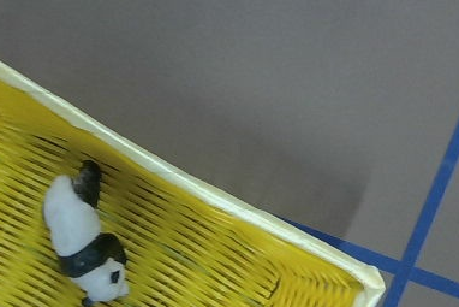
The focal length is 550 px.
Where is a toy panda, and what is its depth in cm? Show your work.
Pixel: (93, 257)
Opposite edges: (67, 176), (105, 302)
Apparent size = √((105 − 67)² + (302 − 176)²) = 132 px
True size ≈ 7.9 cm
Distance from the camera = focal length × true size / apparent size = 550 × 7.9 / 132 = 32.9 cm
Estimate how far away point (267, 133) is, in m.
0.36
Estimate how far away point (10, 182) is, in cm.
35.4
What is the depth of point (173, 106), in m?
0.36
